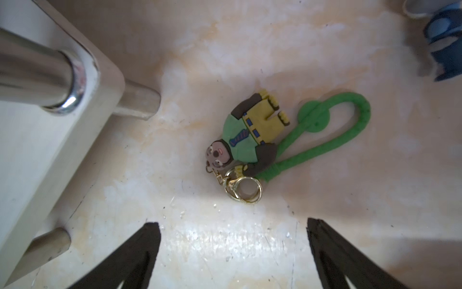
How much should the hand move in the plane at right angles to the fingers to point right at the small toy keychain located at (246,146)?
9 mm to the right; 35 mm up
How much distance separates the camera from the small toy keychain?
approx. 113 mm
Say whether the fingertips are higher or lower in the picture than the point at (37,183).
lower
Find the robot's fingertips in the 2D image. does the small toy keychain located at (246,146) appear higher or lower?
higher
